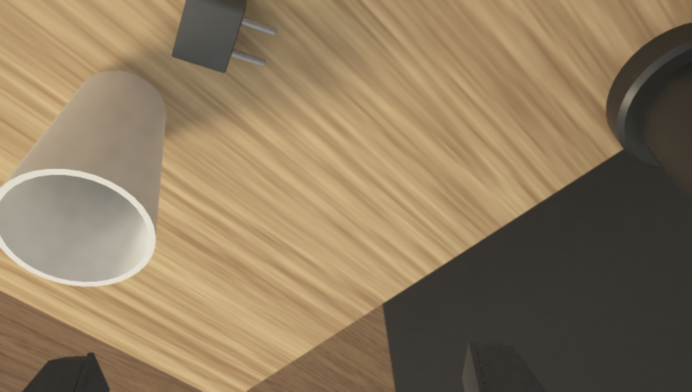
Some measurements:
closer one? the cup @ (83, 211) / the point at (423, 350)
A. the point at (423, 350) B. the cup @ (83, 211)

B

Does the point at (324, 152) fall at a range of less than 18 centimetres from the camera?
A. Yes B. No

B

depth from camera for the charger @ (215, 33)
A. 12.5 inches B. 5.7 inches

A

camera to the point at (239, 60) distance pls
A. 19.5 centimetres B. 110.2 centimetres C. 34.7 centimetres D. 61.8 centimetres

C

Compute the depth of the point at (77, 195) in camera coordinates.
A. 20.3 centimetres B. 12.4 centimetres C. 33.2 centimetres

C

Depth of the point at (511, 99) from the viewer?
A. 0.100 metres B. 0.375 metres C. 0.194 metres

B

